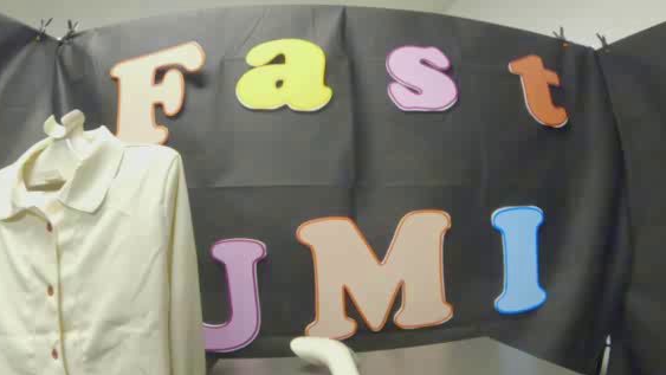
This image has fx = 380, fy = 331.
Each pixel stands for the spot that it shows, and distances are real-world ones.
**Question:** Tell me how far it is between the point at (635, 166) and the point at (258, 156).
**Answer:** 104.7 cm

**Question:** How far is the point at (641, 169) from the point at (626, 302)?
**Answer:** 44.3 cm

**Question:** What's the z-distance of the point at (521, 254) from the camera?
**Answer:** 87.4 cm

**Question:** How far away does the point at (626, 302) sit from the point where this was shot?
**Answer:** 80.3 cm

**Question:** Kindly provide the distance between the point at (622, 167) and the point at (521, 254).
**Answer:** 48.6 cm

